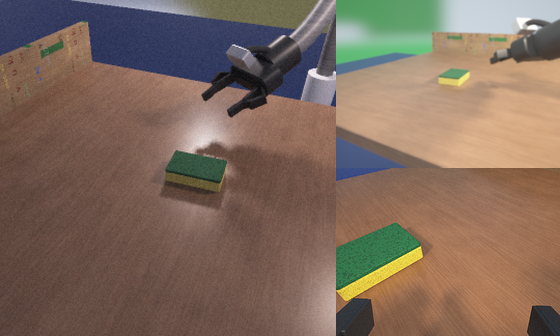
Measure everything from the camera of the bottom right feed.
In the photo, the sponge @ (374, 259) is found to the left of the gripper.
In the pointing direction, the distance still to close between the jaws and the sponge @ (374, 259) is 10.6cm.
